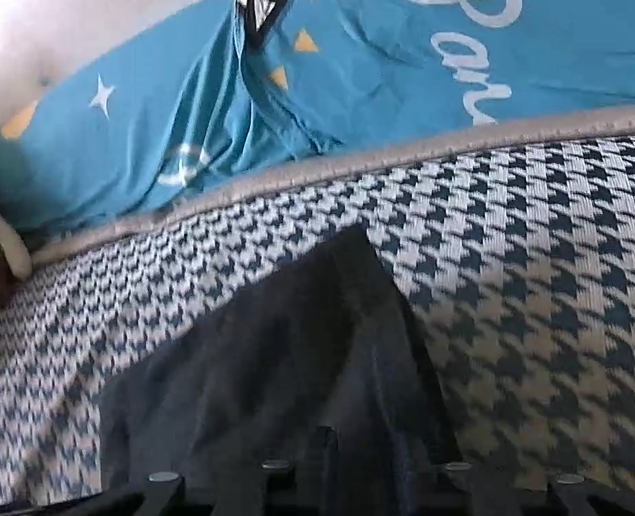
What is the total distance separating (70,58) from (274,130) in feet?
1.110

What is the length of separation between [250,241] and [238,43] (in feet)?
0.556

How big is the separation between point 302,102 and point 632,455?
345 mm

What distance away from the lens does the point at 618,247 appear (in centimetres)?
22.6

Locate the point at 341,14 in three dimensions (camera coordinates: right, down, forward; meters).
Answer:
(0.015, -0.187, 0.363)

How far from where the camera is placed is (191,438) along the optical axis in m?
0.215

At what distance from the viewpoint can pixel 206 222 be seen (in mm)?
436

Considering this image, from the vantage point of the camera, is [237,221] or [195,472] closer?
[195,472]

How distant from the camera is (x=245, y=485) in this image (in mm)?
83

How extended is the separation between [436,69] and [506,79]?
52 millimetres

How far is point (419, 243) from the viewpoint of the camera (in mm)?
291

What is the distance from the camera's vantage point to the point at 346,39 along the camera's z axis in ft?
1.214

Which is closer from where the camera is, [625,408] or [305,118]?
[625,408]

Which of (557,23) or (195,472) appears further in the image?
(557,23)

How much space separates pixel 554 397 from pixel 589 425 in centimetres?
2.0

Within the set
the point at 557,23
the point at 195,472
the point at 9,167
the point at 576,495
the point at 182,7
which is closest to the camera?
the point at 576,495

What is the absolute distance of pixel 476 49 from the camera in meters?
0.338

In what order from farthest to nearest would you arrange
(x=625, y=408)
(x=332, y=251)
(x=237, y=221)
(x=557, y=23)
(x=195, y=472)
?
1. (x=237, y=221)
2. (x=557, y=23)
3. (x=332, y=251)
4. (x=195, y=472)
5. (x=625, y=408)

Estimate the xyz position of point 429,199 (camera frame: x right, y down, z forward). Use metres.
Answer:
(0.070, -0.038, 0.319)

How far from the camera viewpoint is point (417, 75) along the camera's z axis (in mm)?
363

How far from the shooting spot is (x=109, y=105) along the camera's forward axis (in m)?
0.482

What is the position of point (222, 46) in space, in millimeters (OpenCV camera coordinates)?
(-83, -182, 410)

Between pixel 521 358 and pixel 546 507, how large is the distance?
0.146 m
